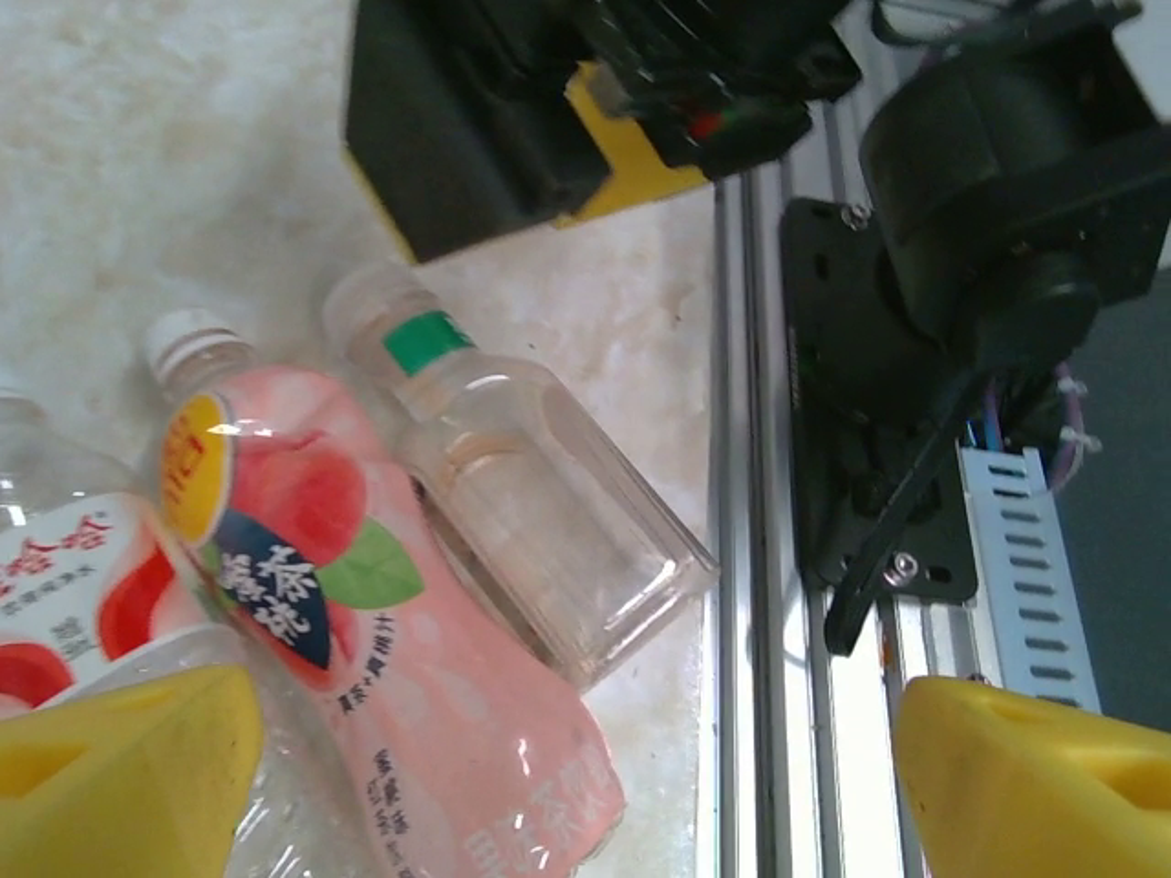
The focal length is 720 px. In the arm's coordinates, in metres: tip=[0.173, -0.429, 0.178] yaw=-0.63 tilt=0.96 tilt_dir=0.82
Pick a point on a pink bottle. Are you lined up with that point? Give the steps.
Pink bottle: at (482, 772)
Where the gripper would land if lowered straight down: (515, 765)
Gap right in the image ≈ -0.008 m
Gap up in the image ≈ -0.002 m
Image right, in the arm's axes = (cos(yaw), sin(yaw)) = (cos(-0.63), sin(-0.63)) = (0.808, -0.589)
Image up, in the arm's axes = (-sin(yaw), cos(yaw)) = (0.589, 0.808)
Move = gap right × image right + gap up × image up = -0.008 × (0.808, -0.589) + (-0.002) × (0.589, 0.808) = (-0.008, 0.003) m
Target = tip + move = (0.173, -0.429) + (-0.008, 0.003) = (0.165, -0.426) m
Distance to move = √((-0.008)² + 0.003²) = 0.009 m
Lined up (within 0.02 m)? 0.009 < 0.02, so yes
